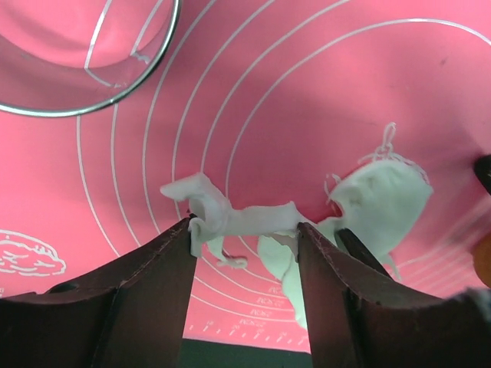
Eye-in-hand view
Prompt: Verify: TCP axis passes within 5cm of the ragged dough scrap near (202, 195). True or false?
Response: true

